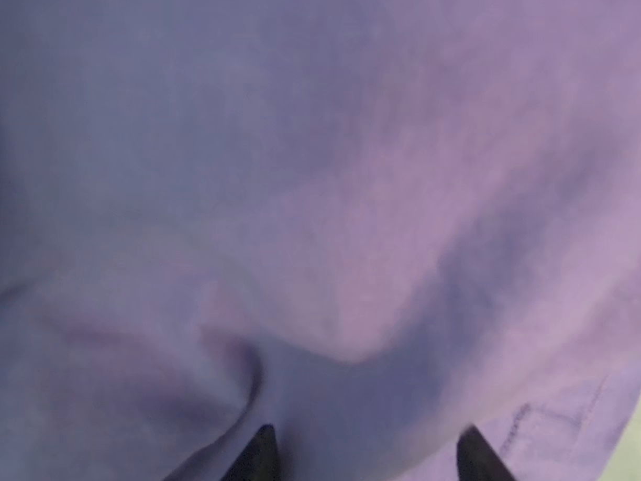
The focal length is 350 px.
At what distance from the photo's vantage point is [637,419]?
124 millimetres

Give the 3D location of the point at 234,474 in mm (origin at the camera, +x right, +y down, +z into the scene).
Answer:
(-17, 45, 76)

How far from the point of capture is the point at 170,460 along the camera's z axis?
0.372 feet

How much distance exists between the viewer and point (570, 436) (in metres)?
0.126

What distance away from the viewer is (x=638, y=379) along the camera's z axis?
12.5 centimetres

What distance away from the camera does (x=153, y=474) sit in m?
0.111

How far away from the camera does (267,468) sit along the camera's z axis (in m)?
0.086

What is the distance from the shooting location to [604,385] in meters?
0.126

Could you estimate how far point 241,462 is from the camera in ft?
0.259

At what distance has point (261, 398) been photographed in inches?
4.39
